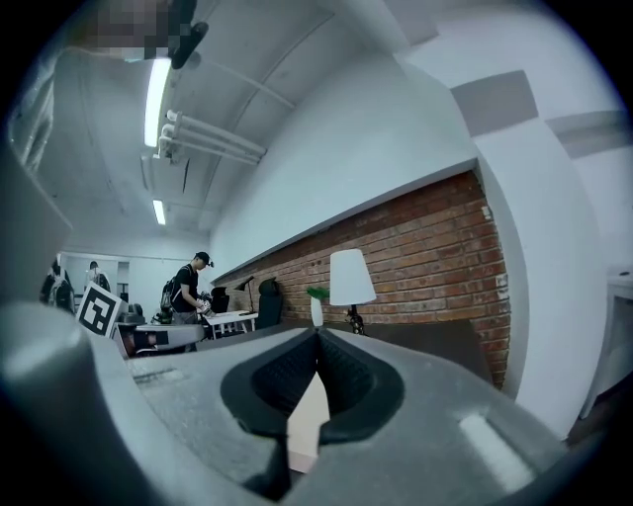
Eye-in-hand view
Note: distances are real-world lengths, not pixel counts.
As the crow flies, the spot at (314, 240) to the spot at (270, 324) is 86.0 cm.
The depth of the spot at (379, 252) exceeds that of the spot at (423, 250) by 17.1 cm.
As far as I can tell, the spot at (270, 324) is 126.3 cm from the camera.
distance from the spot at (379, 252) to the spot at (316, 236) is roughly 52.9 cm
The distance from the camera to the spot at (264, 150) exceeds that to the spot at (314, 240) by 56.1 cm.
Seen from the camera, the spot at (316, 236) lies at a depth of 119.7 cm.
